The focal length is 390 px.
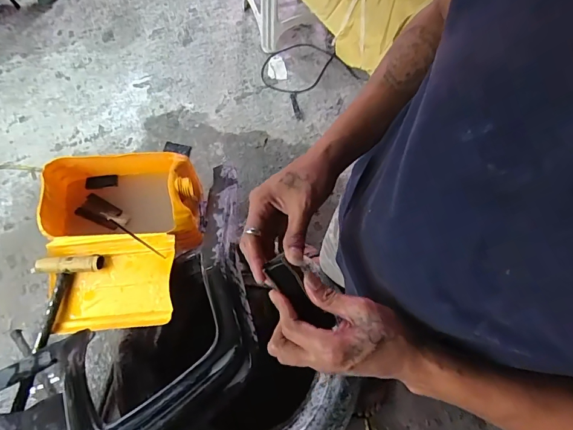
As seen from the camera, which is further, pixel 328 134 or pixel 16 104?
pixel 16 104

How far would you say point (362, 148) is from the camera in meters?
0.442

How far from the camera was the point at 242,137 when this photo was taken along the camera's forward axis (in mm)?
1701

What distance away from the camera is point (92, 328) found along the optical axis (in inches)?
36.68

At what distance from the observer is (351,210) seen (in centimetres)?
45.6

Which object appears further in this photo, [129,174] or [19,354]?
[19,354]

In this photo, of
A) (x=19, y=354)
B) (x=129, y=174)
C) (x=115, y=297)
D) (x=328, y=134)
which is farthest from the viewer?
(x=19, y=354)

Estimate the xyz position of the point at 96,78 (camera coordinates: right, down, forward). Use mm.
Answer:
(-907, -650, 1863)

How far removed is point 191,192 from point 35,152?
1104mm

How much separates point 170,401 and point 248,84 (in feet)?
4.610

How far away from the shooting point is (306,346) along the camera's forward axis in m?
0.349

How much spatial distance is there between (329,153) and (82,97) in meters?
1.800

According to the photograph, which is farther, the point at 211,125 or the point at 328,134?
the point at 211,125

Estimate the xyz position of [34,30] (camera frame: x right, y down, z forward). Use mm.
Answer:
(-1299, -953, 2015)

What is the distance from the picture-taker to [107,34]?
1.960m

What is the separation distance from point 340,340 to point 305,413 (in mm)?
672

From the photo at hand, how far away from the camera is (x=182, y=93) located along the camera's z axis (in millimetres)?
1796

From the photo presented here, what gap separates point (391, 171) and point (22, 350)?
59.32 inches

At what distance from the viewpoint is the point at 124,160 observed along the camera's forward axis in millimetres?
1105

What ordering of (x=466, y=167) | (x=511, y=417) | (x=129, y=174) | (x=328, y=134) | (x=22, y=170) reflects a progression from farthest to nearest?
(x=22, y=170) > (x=129, y=174) > (x=328, y=134) > (x=511, y=417) > (x=466, y=167)

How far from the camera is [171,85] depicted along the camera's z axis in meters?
1.828

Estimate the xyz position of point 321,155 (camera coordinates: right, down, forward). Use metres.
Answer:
(0.037, -0.063, 0.414)

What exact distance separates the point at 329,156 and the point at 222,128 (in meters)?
1.393
